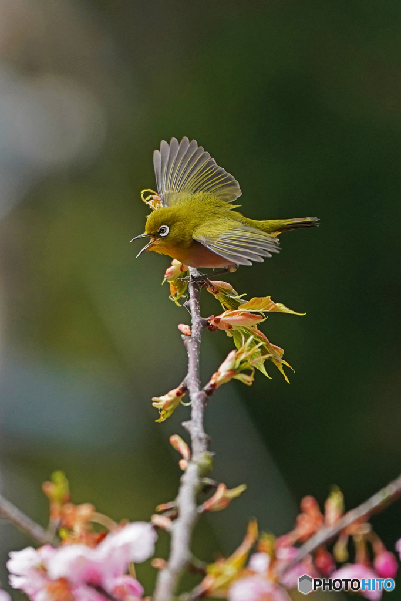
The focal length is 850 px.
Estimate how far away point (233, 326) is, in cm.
41.3
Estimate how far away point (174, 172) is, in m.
0.544
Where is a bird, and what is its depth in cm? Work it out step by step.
Location: (205, 214)
Edges: (154, 172), (270, 255)
Span in the image = sqrt((270 - 154)^2 + (255 - 172)^2) = 143 px
Actual span: about 8.4 cm
Distance = focal length * actual span / span in the image = 850 * 8.4 / 143 = 49.9 cm
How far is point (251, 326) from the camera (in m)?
0.411
